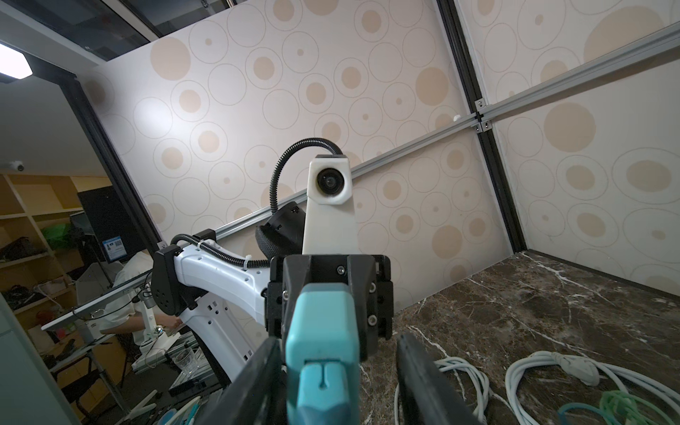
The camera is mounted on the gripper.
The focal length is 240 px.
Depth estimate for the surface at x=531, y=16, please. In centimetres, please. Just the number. 50.9
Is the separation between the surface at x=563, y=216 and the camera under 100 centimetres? yep
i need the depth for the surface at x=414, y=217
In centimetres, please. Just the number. 76.5
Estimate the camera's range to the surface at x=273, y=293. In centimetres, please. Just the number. 19.3
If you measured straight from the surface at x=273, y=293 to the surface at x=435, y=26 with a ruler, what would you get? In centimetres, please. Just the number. 84.4
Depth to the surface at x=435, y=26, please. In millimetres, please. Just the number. 708
